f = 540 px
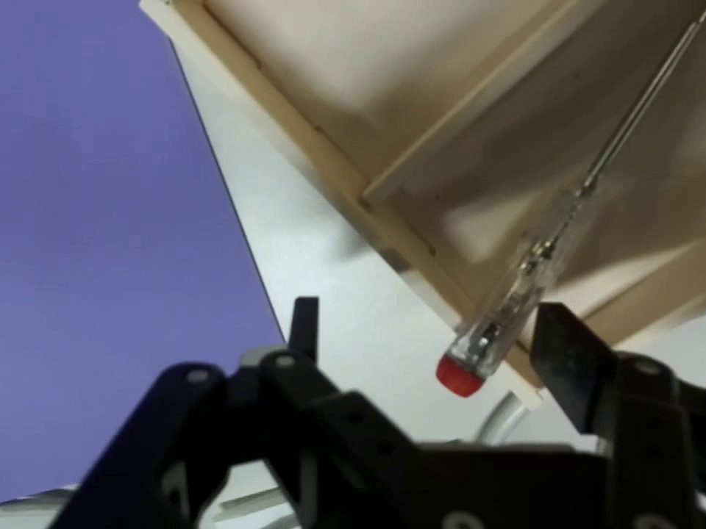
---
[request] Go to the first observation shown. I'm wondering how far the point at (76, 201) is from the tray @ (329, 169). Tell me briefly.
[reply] That's roughly 11.0 cm.
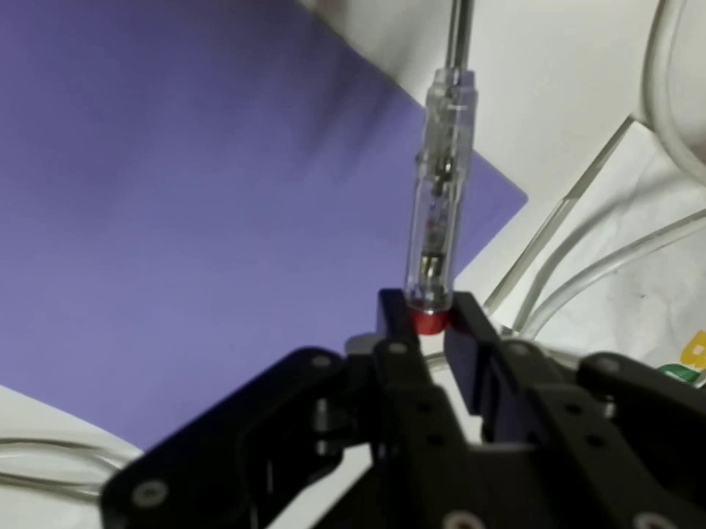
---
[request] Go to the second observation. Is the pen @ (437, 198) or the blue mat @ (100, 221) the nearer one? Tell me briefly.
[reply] Pretty sure it's the pen.
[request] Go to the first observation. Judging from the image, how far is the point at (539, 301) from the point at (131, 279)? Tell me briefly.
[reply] It's about 15.9 cm.
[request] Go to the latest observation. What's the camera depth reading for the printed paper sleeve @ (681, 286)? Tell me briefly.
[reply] 30.8 cm or so.
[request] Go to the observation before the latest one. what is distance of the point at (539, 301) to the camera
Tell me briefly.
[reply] Roughly 17.4 cm.
